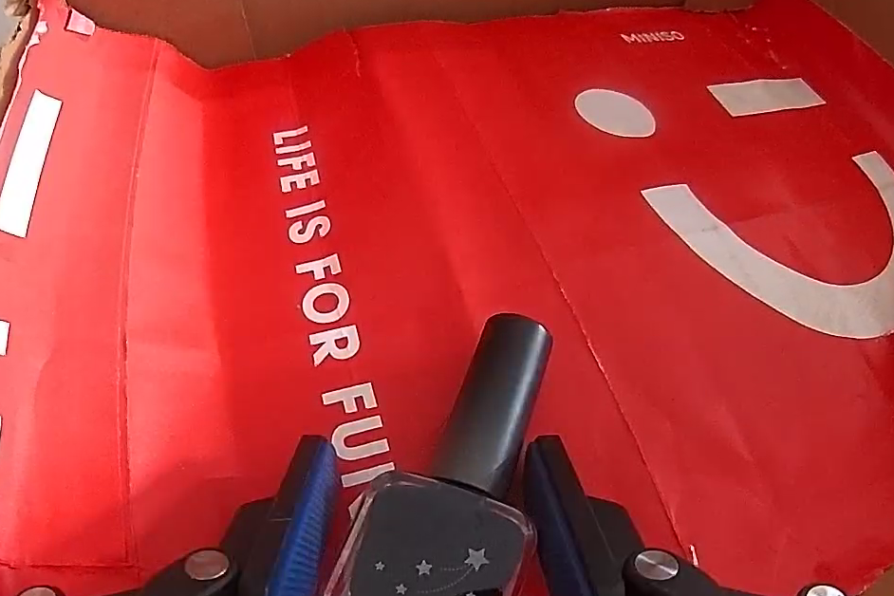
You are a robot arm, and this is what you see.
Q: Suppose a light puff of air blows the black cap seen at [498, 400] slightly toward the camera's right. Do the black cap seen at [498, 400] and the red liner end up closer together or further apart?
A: further apart
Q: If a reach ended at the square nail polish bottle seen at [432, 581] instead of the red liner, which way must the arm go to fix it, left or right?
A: left
